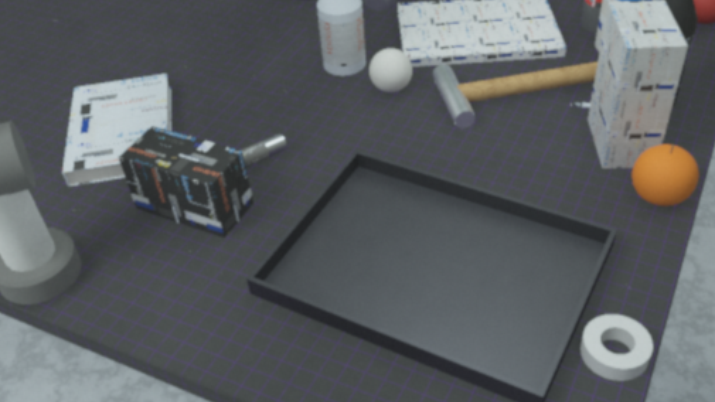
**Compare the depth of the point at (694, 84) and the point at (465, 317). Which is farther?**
point at (694, 84)

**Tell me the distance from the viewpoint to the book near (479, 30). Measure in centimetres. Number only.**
114.4

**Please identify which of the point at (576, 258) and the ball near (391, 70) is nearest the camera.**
point at (576, 258)

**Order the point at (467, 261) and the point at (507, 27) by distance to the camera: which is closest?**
point at (467, 261)

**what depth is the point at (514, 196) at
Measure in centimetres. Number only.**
90.1

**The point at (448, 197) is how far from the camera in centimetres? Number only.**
90.2

